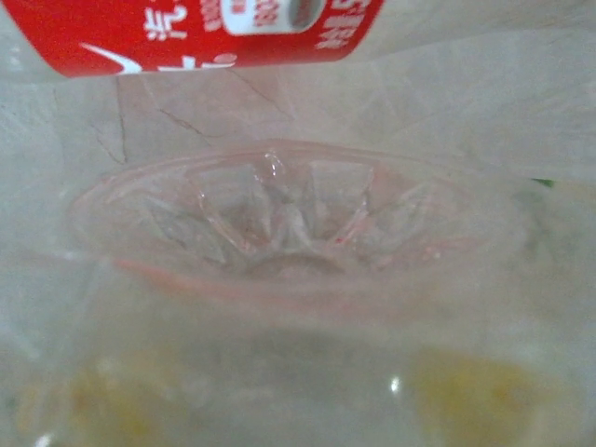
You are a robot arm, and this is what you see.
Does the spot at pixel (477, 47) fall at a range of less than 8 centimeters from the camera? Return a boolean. False
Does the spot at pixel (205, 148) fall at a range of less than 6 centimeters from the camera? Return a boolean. False
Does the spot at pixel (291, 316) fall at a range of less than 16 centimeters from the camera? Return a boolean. True
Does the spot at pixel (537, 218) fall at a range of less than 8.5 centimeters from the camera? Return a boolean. False
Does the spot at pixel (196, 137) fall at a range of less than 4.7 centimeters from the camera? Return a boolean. False
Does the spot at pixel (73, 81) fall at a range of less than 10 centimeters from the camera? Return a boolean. True
